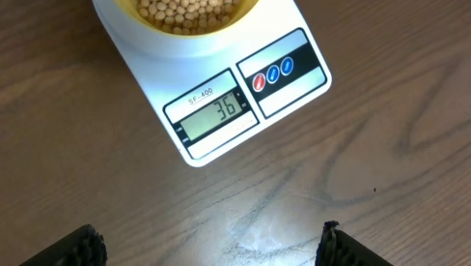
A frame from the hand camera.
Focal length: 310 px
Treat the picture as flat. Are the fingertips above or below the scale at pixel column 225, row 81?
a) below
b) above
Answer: a)
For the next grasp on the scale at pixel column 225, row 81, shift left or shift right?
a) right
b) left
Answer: a)
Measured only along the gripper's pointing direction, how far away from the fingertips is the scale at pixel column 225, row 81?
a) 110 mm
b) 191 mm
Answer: b)
